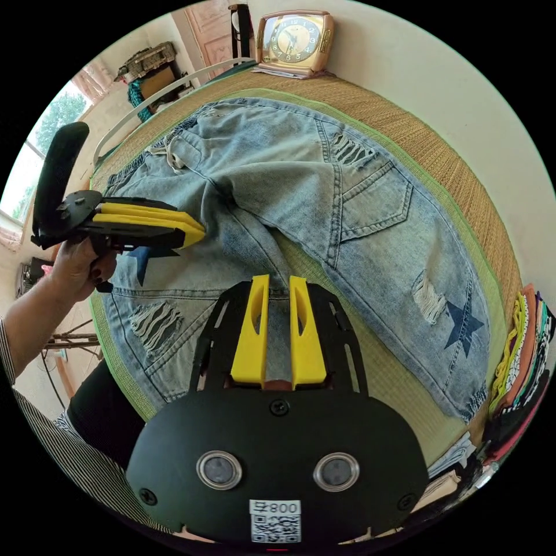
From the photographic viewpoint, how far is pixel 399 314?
17.3 centimetres

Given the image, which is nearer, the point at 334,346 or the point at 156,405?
the point at 334,346

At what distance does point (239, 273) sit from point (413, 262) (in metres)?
0.240

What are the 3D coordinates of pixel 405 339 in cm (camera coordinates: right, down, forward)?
(17.1, 7.5, 16.8)

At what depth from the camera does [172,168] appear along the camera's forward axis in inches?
9.12

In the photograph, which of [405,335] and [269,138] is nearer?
[405,335]

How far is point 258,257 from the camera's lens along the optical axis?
19.5cm

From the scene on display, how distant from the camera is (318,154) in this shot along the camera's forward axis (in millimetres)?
212

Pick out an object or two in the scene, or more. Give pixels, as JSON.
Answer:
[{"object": "clock", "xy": [296, 40]}]

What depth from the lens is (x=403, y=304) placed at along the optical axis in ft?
0.572

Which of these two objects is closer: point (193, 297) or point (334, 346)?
point (334, 346)

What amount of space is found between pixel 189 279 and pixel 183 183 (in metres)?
0.163

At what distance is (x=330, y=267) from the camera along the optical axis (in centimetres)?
18.7

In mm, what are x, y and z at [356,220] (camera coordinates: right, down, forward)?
(107, -83, 193)

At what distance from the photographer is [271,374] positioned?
0.174 m

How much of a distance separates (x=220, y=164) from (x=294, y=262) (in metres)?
0.208

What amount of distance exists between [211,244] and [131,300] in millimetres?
168

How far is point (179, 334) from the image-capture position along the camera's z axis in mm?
190
